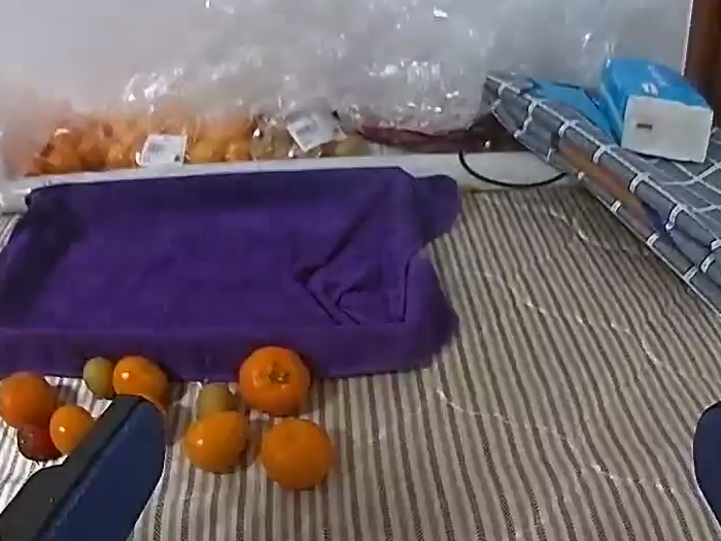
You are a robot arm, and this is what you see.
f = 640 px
Question: For my lab report, what is the width of the oval orange fruit @ (x=271, y=377) (centimeters)? No need to be exact.
Answer: About 4cm

